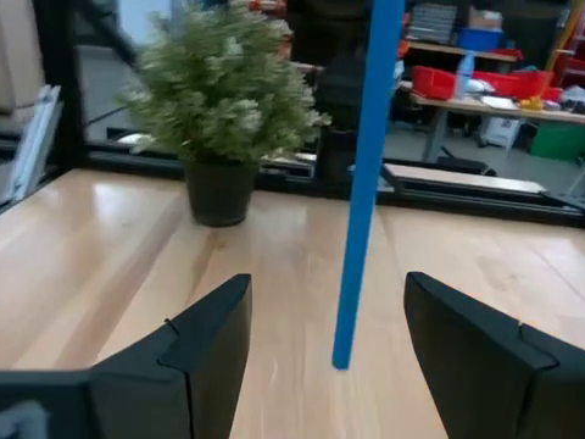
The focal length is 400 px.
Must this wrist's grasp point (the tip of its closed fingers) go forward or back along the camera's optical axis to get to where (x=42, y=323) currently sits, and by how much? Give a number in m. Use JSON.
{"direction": "forward", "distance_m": 0.171}

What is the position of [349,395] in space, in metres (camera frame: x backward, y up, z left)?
(-0.257, -0.116, -0.037)

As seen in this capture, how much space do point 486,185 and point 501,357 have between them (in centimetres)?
63.0

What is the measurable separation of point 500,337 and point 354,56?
44.4 centimetres

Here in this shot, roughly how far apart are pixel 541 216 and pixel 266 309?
0.439 metres

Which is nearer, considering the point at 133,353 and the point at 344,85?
the point at 133,353

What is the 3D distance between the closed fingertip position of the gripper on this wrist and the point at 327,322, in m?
0.220

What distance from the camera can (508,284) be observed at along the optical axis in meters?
0.401

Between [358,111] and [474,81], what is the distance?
2065mm

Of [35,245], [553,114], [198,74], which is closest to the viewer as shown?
[198,74]

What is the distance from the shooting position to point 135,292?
1.063 feet

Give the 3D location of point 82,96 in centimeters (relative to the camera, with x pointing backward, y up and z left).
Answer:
(-50.1, 15.8, 27.1)

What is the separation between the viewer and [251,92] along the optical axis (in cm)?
34.6

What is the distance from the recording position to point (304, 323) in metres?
0.314

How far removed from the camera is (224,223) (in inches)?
17.09

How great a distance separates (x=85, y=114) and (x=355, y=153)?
36.2cm

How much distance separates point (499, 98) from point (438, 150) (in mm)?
435

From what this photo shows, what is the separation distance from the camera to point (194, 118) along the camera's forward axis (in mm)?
352

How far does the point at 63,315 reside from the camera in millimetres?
291

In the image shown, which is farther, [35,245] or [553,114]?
[553,114]

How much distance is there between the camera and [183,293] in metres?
0.330

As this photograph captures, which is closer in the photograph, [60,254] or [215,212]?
[60,254]

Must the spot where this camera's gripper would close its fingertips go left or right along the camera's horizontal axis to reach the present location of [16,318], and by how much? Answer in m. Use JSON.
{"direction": "left", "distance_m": 0.211}

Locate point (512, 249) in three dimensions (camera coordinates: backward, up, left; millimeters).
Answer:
(-470, -36, -264)

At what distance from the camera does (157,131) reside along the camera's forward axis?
356 mm

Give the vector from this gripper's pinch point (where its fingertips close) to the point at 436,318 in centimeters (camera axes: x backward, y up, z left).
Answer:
(2.4, -0.3, -2.2)

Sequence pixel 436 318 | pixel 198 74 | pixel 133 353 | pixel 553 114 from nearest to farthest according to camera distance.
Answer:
pixel 133 353 < pixel 436 318 < pixel 198 74 < pixel 553 114
